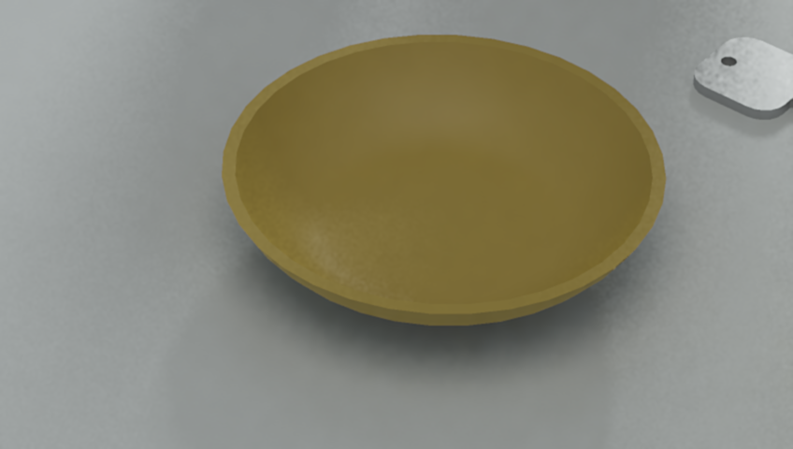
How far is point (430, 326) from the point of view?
56.6 cm

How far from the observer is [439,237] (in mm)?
582

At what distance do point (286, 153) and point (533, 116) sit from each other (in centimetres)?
5.9

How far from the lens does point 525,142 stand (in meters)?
0.60

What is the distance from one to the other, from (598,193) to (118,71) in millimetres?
126

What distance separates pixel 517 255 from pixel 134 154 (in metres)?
0.10

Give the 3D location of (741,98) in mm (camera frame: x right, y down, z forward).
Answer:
(83, -30, 625)

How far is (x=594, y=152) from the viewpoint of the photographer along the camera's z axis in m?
0.59

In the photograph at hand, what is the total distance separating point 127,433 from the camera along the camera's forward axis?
0.54 metres

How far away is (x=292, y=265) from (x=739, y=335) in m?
0.10

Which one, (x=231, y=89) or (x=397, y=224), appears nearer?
(x=397, y=224)

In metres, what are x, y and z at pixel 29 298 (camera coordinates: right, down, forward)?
(-0.080, 0.016, 0.571)

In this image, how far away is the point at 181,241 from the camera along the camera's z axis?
0.59 metres

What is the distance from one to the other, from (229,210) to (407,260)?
0.151ft

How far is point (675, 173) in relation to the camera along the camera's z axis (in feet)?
1.99

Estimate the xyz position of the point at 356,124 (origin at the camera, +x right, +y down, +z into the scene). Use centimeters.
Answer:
(-0.9, -2.3, 60.6)

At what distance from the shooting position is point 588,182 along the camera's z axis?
592 mm

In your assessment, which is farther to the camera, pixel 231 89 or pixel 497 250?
pixel 231 89

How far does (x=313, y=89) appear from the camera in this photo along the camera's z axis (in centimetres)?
60.2

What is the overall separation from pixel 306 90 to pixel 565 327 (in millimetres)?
86
